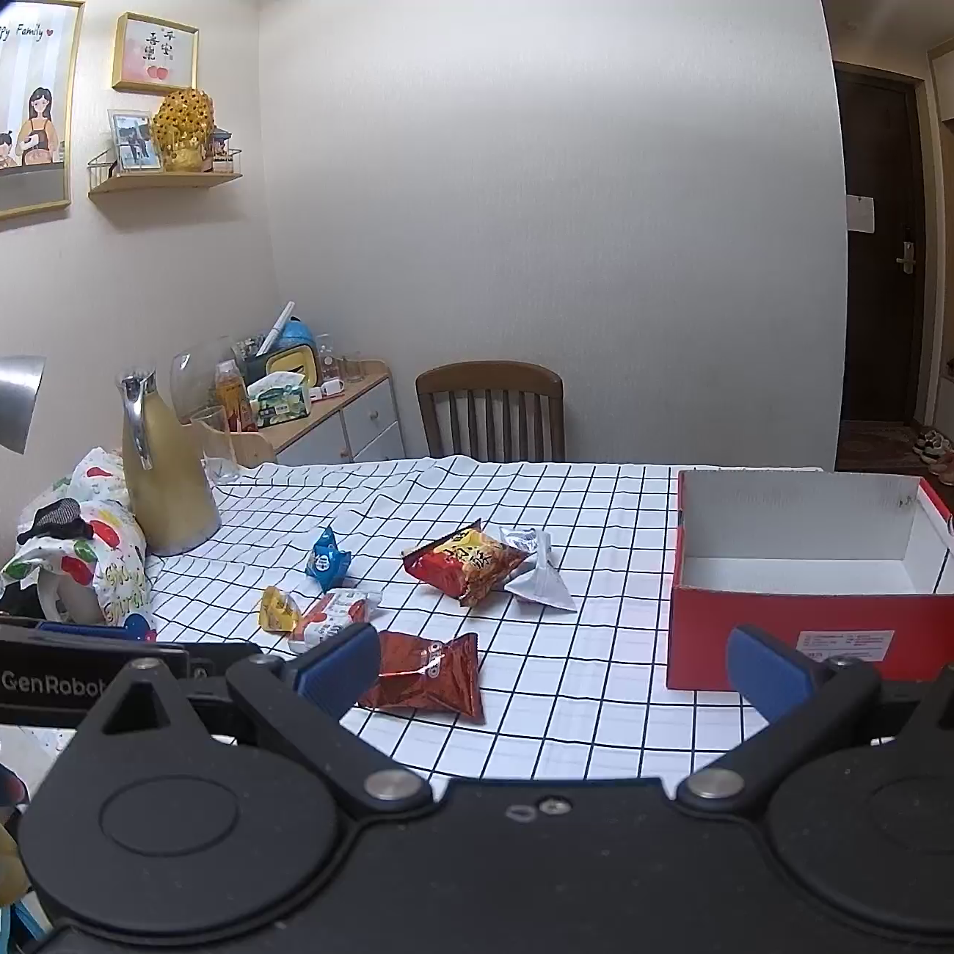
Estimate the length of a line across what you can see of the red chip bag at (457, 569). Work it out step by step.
True size ≈ 7.9 cm
Endpoints: (443, 592), (482, 532)
Size in the image = √((482 - 443)² + (592 - 532)²) = 72 px
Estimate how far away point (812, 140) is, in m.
1.084
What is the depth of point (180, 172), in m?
0.865
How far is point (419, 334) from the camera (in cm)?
148.9
